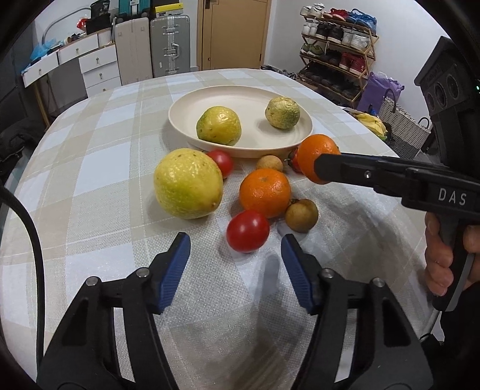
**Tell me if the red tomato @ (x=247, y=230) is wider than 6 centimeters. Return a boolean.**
False

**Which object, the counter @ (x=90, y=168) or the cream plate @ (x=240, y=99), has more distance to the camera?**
The cream plate.

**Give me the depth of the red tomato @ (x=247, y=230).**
4.5 inches.

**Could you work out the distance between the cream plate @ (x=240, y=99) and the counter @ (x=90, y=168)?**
10.2 inches.

